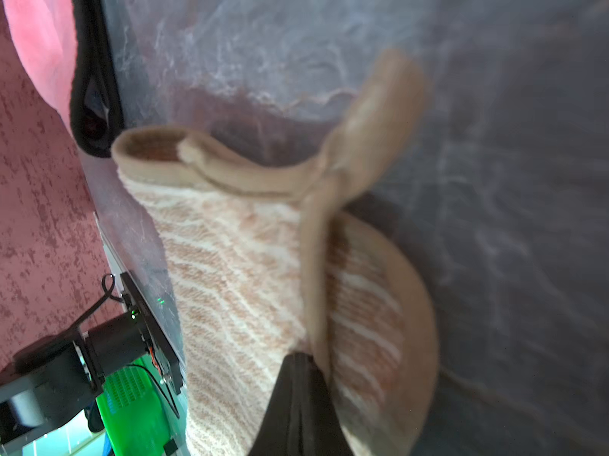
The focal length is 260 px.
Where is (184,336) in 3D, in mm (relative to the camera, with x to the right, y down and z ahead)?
(-70, 59, 148)

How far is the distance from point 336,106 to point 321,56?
0.011 metres

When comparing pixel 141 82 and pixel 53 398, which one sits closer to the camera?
pixel 141 82

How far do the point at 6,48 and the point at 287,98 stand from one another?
60.4 centimetres

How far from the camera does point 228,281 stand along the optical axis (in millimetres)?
106

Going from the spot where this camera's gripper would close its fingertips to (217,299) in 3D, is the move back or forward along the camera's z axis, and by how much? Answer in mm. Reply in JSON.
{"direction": "forward", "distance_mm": 20}

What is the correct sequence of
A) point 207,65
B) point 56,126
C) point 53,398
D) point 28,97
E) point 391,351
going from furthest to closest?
point 56,126
point 28,97
point 53,398
point 207,65
point 391,351

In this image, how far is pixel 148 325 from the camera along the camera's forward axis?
34.4cm

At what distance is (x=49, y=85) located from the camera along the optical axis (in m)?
0.214

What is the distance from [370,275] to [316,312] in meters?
0.022

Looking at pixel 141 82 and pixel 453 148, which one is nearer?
pixel 453 148

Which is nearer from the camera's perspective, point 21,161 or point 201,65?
point 201,65

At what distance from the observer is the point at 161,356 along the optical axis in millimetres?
330

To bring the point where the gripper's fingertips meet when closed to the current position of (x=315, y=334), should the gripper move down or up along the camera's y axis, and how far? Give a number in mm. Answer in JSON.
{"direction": "up", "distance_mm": 18}

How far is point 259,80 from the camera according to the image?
7.6 cm

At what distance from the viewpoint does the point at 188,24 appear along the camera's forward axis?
0.094 meters

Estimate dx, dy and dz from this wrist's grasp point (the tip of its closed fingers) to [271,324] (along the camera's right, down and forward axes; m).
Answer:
(-0.010, -0.016, 0.001)

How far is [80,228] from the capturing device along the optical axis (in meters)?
0.547

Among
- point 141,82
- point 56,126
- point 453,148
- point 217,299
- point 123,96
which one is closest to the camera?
point 453,148

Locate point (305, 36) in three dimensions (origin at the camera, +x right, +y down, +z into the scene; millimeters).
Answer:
(0, -43, 61)

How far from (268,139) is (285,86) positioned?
0.016 m

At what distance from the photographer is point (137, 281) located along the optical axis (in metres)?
0.362

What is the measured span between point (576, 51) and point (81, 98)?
23.9 cm

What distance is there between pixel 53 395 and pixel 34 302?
42.1 centimetres

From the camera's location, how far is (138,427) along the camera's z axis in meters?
0.537

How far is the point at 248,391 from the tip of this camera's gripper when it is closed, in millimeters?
44

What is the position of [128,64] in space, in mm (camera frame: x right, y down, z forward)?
(-107, -92, 151)
